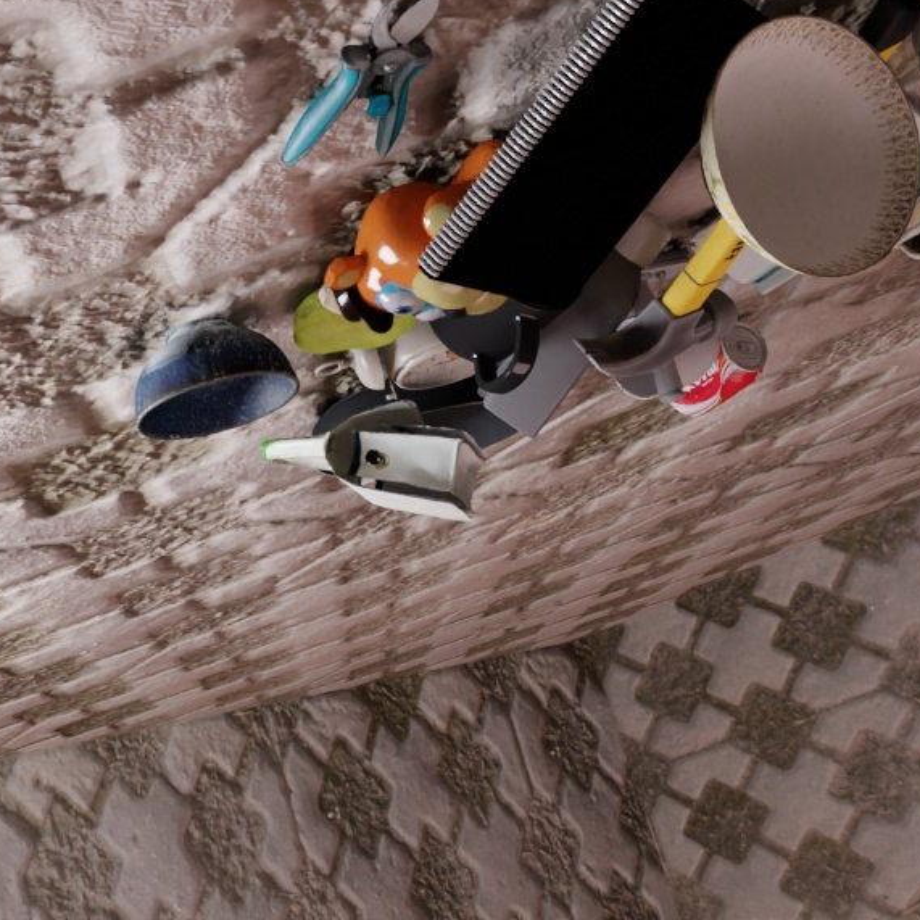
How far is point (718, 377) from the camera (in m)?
1.383
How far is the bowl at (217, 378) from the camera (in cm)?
101.3
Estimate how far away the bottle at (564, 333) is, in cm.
106.5
